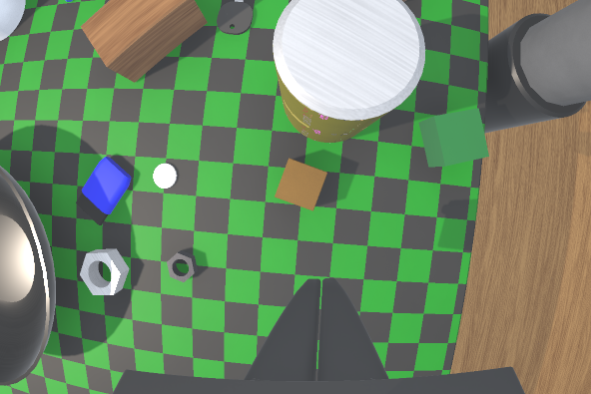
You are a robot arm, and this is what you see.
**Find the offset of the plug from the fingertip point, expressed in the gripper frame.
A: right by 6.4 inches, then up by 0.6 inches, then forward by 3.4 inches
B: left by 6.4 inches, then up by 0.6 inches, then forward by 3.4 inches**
B

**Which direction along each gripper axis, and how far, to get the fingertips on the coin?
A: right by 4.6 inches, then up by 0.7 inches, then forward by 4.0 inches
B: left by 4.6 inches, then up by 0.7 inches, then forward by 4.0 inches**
B

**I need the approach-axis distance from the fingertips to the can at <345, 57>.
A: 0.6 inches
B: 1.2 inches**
A

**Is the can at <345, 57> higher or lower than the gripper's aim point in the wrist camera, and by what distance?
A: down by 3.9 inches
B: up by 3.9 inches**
B

